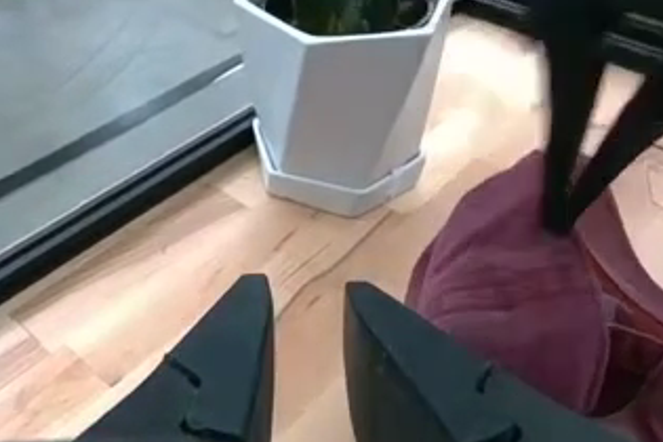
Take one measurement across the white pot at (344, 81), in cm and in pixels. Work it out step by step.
Physical size ≈ 12.7 cm
Edges: (248, 82), (433, 97)
Apparent size = √((433 − 248)² + (97 − 82)²) = 186 px
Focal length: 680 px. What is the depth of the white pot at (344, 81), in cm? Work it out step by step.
Distance = focal length × physical size / apparent size = 680 × 12.7 / 186 = 46.4 cm
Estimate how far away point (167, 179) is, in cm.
51.8
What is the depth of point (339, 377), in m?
0.394
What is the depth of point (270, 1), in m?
0.465
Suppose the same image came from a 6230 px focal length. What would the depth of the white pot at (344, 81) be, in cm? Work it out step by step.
Distance = focal length × physical size / apparent size = 6230 × 12.7 / 186 = 425.4 cm
